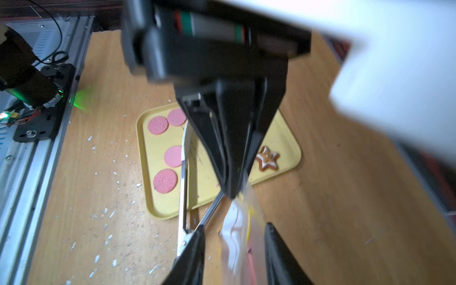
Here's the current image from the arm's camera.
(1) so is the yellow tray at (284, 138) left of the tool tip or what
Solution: No
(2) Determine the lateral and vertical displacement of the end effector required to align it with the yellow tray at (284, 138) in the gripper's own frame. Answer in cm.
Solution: Right by 11.4 cm; down by 6.3 cm
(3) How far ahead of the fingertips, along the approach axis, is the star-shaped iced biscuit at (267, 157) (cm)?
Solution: 20.9 cm
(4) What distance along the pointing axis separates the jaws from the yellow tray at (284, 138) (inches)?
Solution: 10.0 in
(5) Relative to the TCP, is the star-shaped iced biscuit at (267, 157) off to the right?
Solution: Yes
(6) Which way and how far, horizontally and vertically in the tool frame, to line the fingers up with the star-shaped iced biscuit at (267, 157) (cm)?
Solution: Right by 7.1 cm; down by 8.2 cm
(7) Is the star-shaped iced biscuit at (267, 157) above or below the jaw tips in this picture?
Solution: Above
